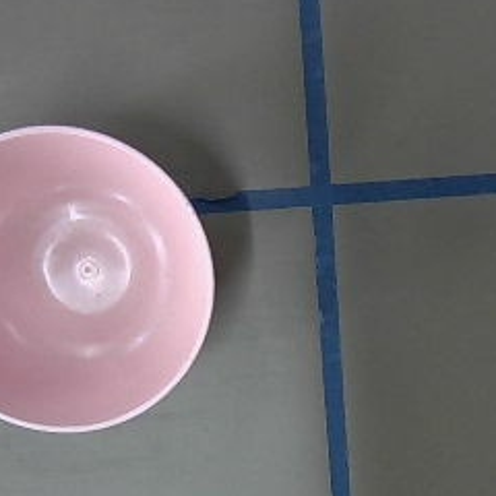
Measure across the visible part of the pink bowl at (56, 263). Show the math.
Actual span ~ 13.3 cm
Opposite edges: (57, 127), (57, 430)
Span in pixels = 430 - 127 = 303 px
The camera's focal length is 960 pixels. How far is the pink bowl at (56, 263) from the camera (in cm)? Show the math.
Distance from the camera = focal length * actual span / span in pixels = 960 * 13.3 / 303 = 42.1 cm
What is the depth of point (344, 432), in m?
0.491
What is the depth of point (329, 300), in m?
0.478
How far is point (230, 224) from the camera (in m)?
0.469
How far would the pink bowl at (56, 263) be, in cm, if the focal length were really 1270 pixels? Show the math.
Distance from the camera = focal length * actual span / span in pixels = 1270 * 13.3 / 303 = 55.7 cm
